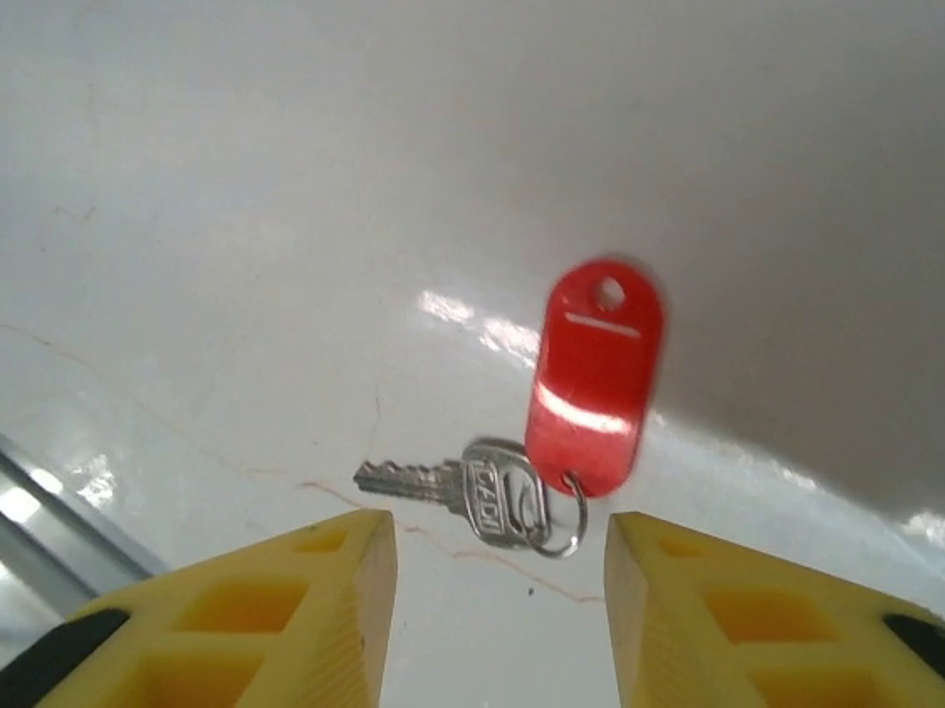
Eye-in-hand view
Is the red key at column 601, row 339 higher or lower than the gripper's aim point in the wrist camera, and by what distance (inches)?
You need 0.4 inches up.
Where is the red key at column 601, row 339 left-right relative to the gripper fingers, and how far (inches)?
About 0.7 inches right, I think.
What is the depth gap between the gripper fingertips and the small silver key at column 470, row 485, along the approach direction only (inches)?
Close to 1.8 inches.
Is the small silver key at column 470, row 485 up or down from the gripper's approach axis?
Go down.
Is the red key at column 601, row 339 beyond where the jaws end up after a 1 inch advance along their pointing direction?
Yes.
